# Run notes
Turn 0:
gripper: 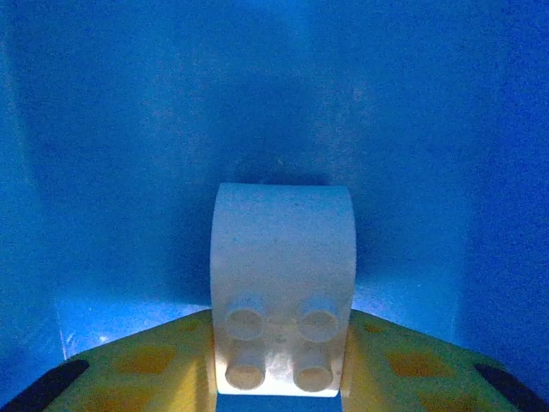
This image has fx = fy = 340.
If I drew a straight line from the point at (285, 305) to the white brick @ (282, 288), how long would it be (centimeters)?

I'd say 0.4 centimeters.

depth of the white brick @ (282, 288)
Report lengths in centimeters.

Maybe 7.3 centimeters.

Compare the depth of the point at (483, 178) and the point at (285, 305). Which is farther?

I'd go with the point at (483, 178).

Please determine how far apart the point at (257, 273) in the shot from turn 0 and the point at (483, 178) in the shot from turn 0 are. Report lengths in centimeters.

Around 7.1 centimeters, point to point.

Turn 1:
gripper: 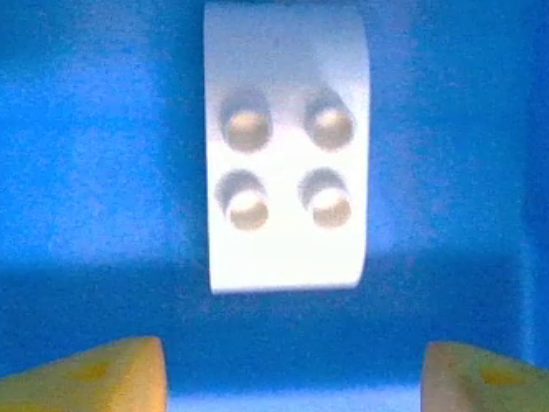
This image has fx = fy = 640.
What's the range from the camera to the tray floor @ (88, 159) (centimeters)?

About 14.2 centimeters from the camera.

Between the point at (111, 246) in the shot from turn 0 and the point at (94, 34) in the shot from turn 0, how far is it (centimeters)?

The distance is about 5.6 centimeters.

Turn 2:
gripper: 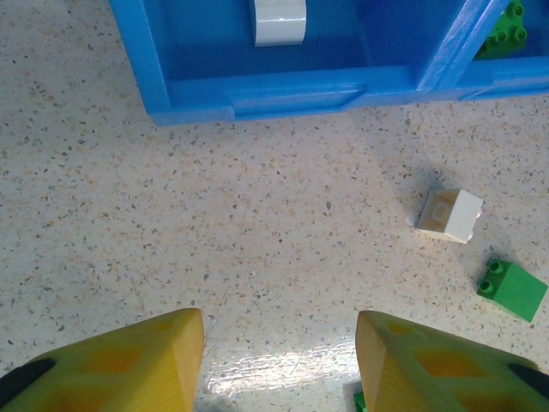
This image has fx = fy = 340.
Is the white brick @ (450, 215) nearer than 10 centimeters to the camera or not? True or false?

false

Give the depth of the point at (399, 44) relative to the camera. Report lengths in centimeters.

It's 19.0 centimeters away.

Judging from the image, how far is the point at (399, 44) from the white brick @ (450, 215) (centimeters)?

Approximately 11.0 centimeters.

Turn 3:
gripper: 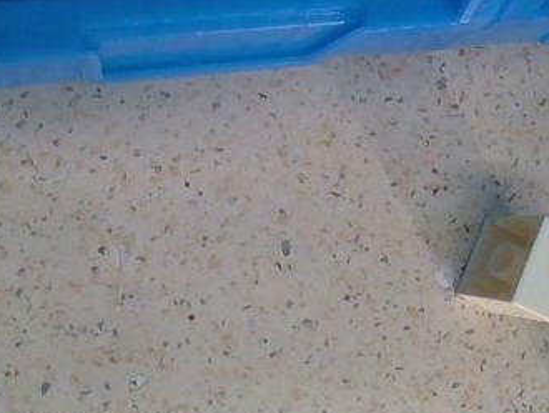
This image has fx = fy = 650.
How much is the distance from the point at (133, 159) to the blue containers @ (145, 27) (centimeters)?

Roughly 6.0 centimeters.

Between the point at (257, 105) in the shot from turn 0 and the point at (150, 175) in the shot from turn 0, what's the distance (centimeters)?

My estimate is 3.5 centimeters.

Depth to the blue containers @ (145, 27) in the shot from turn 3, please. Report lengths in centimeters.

Close to 16.5 centimeters.

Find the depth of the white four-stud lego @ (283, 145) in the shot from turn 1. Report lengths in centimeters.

I'd estimate 12.3 centimeters.

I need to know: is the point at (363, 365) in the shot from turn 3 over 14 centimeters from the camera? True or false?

true

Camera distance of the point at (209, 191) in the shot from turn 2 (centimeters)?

Its depth is about 21.7 centimeters.

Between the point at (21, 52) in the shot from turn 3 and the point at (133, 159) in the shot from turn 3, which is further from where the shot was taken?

The point at (133, 159) in the shot from turn 3 sits farther back.

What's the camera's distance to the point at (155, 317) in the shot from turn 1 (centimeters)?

Estimated at 15.5 centimeters.

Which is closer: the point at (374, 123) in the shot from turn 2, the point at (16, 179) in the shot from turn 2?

The point at (16, 179) in the shot from turn 2, I think.

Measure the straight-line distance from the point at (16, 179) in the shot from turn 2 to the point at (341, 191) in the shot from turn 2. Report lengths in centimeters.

approx 20.4 centimeters

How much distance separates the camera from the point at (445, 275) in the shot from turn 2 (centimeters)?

Roughly 24.9 centimeters.

